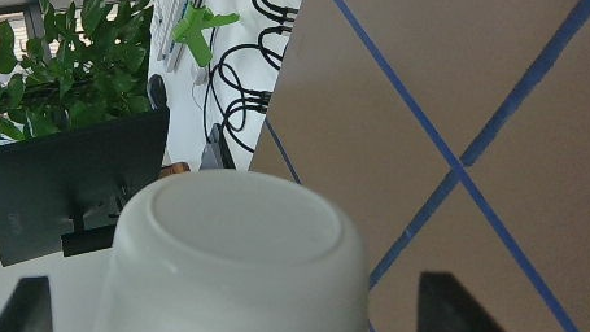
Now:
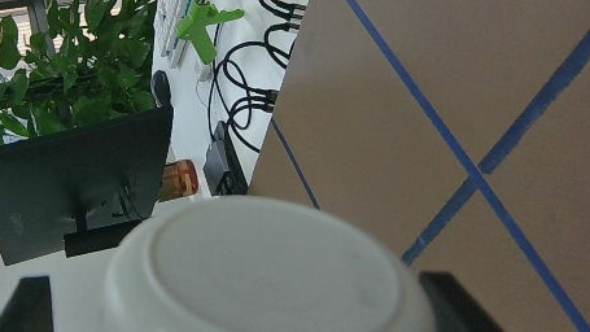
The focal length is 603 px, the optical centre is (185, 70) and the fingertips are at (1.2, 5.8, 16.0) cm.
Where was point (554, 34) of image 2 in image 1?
[528, 32]
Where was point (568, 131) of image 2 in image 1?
[542, 123]
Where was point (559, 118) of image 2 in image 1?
[533, 111]
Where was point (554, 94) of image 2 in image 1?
[528, 88]
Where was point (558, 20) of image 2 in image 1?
[532, 19]
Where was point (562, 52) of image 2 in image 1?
[536, 49]
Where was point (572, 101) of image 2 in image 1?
[545, 95]
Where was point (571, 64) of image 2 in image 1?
[543, 60]
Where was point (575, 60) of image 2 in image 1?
[546, 56]
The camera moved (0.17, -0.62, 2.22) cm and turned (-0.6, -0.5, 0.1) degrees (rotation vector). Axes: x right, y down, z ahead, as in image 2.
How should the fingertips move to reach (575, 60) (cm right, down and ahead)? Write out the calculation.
Same point in image 1: (546, 56)
Lens distortion: small
With the camera's turn undone = (546, 56) rotated by (0.6, 0.5, -0.1) degrees = (553, 49)
Shift in x = 553 - 575 = -22 px
Pixels from centre = 553 - 185 = 368 px
Depth = (focal length * move right - pixels from centre * move ahead) / shift = (603 * 0.17 - 368 * 2.22) / (-22) = (102.51 - 816.96) / (-22) = -714.45 / (-22) = 32.5 cm
Right of the camera = (x - centre x) * depth / focal length = (575 - 185) * 32.5 / 603 = 21.0 cm
Down from the camera = (y - centre y) * depth / focal length = (60 - 70) * 32.5 / 603 = -0.5 cm
From the fingertips = (right, down, depth) - fingertips = (21.0, -0.5, 32.5) - (1.2, 5.8, 16.0) = (19.8, -6.3, 16.5) cm
If I closed now, would that point be between the fingertips? no
